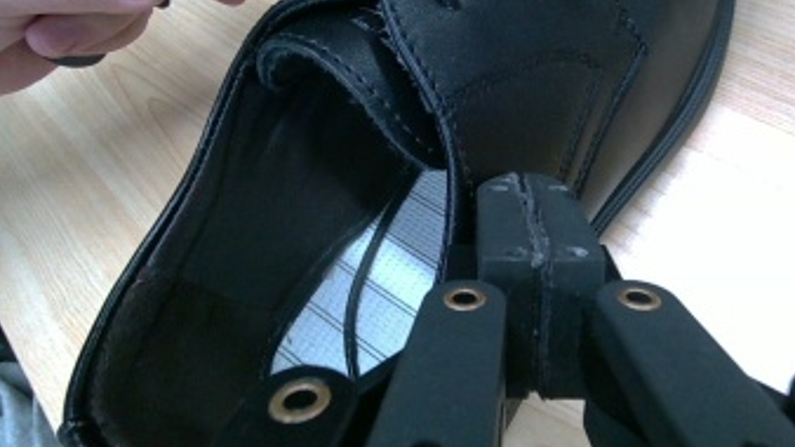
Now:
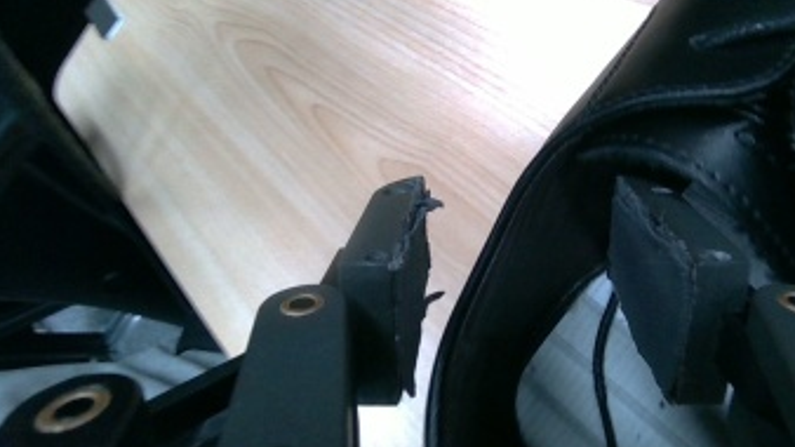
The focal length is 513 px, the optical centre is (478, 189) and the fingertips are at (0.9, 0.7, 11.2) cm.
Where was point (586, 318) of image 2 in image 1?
[343, 284]
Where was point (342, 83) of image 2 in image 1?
[180, 78]
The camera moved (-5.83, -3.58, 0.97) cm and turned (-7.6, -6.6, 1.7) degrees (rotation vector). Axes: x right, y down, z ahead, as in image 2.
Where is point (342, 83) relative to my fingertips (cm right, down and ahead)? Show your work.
In image 1: (180, 78)
Lens distortion: small
Without the rotation = (180, 78) rotated by (7.6, 6.6, -1.7) degrees = (241, 21)
Shift in x = 241 - 342 = -101 px
Pixels from centre = 241 - 478 = -237 px
Depth = (focal length · move right - pixels from centre · move ahead) / shift = (513 · (-5.83) - (-237) · 0.97) / (-101) = (-2990.79 - (-229.89)) / (-101) = -2760.9 / (-101) = 27.3 cm
Right of the camera = (x - centre x) · depth / focal length = (342 - 478) · 27.3 / 513 = -7.2 cm
Down from the camera = (y - centre y) · depth / focal length = (83 - 189) · 27.3 / 513 = -5.6 cm
Offset = (right, down, depth) - fingertips = (-7.2, -5.6, 27.3) - (0.9, 0.7, 11.2) = (-8.1, -6.3, 16.1) cm
Would closing now pinch that exact spot? no
